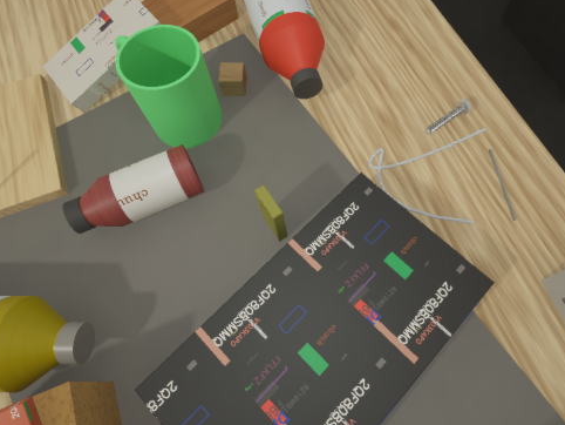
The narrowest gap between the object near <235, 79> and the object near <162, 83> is 0.9 cm.
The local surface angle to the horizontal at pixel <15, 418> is 21 deg.
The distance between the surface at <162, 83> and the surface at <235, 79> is 7.3 cm.
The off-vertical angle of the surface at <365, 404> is 90 deg.
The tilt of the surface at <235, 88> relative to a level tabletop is 90 deg.
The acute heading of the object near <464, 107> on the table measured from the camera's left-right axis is 34 deg.
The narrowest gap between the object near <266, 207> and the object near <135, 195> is 5.5 cm.
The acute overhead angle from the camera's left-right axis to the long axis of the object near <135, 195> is 24 deg.
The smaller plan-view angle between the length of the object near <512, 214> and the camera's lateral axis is 84 deg.
